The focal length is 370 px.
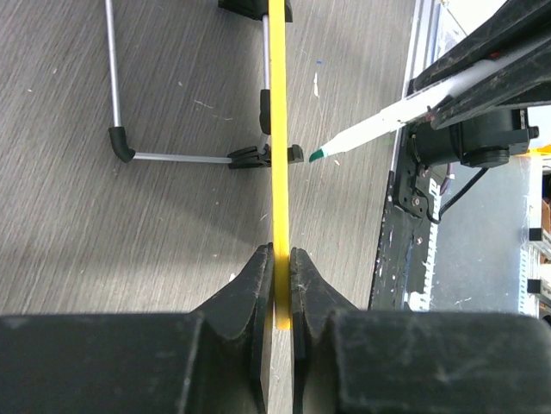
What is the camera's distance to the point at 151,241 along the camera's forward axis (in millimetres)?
284

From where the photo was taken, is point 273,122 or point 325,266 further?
point 325,266

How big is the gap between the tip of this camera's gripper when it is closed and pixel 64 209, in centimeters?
17.5

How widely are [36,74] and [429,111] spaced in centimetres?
24.5

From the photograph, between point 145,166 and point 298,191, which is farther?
point 298,191

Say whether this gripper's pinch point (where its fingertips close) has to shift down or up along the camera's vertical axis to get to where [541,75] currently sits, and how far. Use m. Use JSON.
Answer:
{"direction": "up", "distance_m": 0.065}

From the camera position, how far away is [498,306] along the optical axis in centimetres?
67.1

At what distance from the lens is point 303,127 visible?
15.60 inches

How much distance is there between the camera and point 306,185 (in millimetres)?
391

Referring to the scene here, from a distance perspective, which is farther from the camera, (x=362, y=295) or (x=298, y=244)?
(x=362, y=295)

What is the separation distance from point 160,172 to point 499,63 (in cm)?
23.6

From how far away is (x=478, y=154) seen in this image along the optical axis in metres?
0.431

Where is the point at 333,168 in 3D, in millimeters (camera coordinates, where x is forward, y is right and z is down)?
(421, 66, -43)

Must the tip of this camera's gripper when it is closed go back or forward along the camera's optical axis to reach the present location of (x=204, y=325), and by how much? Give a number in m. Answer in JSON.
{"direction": "back", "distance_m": 0.115}

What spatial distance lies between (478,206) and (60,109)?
65.0 centimetres

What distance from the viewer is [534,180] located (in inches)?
33.87

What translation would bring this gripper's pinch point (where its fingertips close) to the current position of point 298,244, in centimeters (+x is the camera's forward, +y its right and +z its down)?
(22.7, 2.2, 1.9)

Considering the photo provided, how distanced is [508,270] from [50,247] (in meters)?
0.773

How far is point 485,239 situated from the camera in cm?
66.2

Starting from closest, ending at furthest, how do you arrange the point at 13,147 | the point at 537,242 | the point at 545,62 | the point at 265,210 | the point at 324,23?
the point at 545,62
the point at 13,147
the point at 265,210
the point at 324,23
the point at 537,242

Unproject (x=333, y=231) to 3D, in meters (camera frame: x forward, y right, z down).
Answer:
(0.412, 0.065, 0.027)

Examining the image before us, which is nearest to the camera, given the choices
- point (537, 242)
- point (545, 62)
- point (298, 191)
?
point (545, 62)

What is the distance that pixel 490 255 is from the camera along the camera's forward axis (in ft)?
2.186

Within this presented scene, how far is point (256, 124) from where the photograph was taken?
1.169ft

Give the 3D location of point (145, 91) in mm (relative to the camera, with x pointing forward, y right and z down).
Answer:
(292, -101, -89)

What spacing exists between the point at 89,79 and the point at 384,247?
36.4 centimetres

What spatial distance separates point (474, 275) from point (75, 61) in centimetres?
63.5
